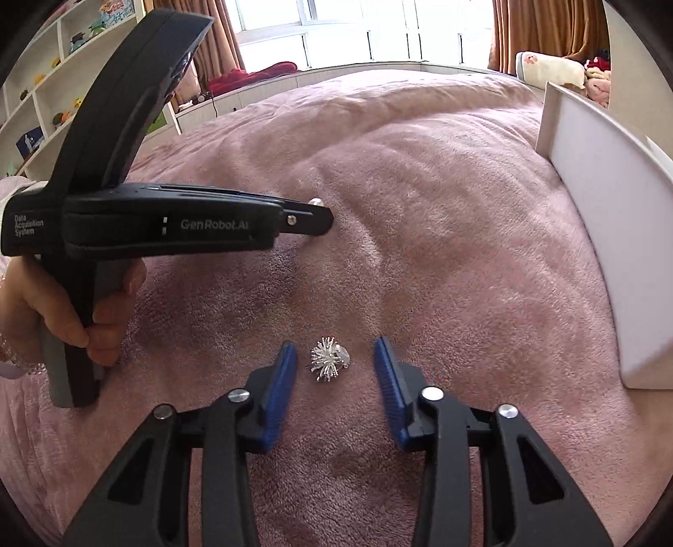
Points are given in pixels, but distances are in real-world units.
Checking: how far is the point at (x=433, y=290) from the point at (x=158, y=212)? 4.8 inches
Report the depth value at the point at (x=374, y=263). 5.4 inches
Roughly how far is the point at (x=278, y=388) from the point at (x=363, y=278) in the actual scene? 2.9 inches
